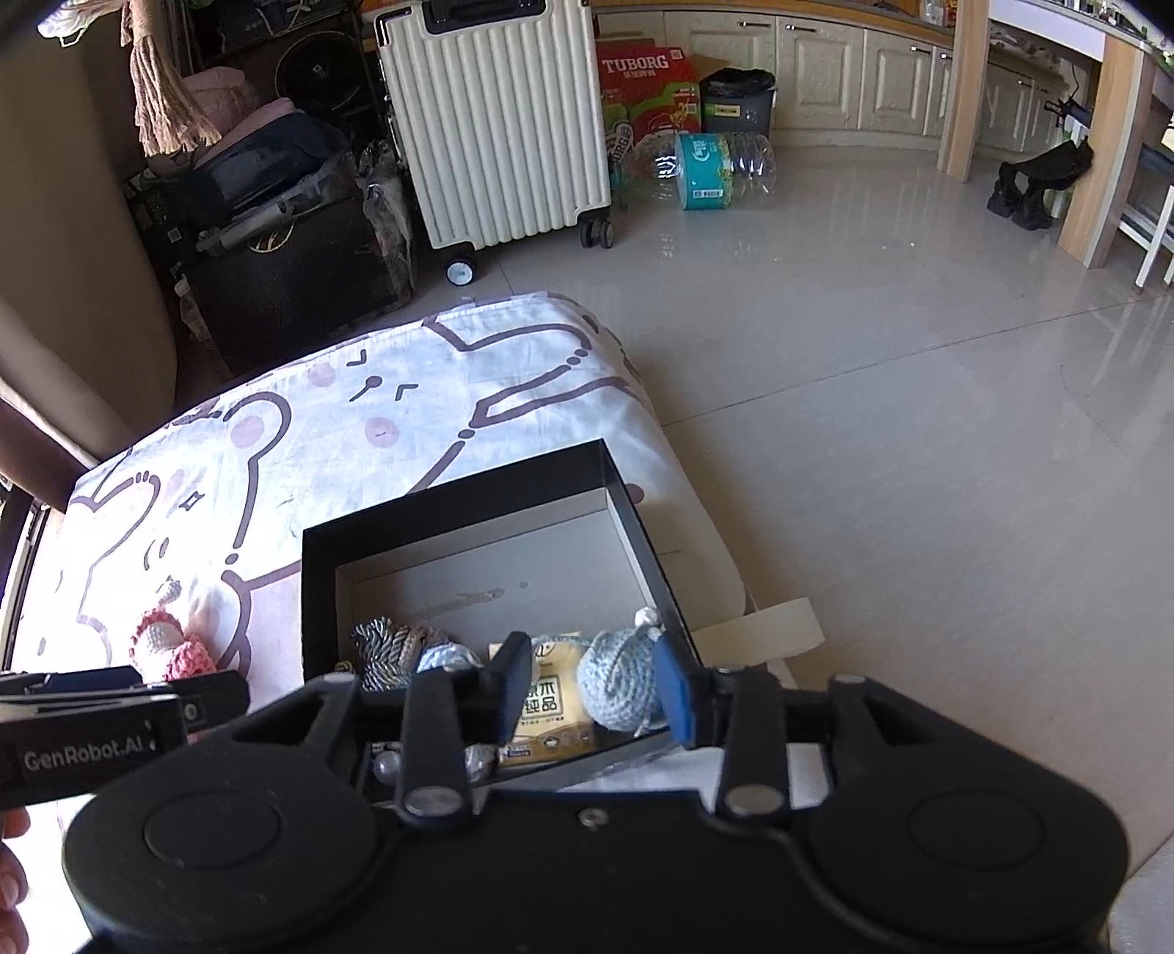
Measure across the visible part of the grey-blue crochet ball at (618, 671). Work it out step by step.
Physical span ≈ 5.0 cm
Edges: (618, 630), (618, 731)
Span in pixels = 731 - 630 = 101 px
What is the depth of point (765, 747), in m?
0.067
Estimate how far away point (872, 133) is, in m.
1.330
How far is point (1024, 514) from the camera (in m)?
0.542
